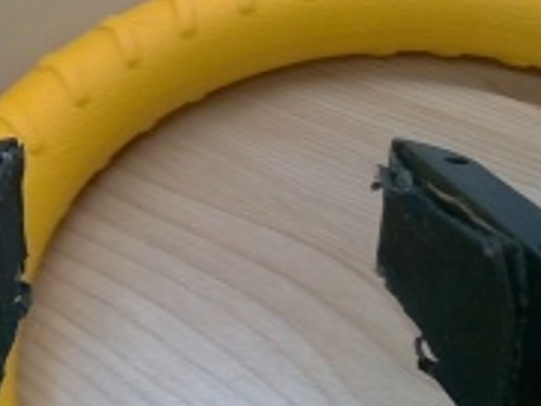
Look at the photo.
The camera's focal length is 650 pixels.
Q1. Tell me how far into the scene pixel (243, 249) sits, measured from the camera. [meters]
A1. 0.21 m or so.

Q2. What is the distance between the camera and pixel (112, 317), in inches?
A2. 8 in or so.

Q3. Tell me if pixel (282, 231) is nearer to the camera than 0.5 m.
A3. yep

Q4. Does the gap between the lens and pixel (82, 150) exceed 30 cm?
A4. nope

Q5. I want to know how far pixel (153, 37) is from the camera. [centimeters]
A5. 22 cm, roughly.

